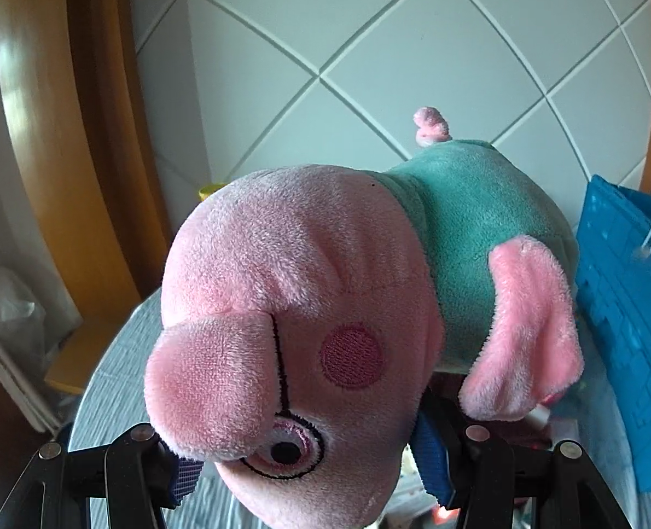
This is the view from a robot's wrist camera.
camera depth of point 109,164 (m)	0.680
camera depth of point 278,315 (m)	0.073
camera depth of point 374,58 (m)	0.658
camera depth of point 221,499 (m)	0.351
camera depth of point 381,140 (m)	0.766
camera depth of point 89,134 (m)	0.605
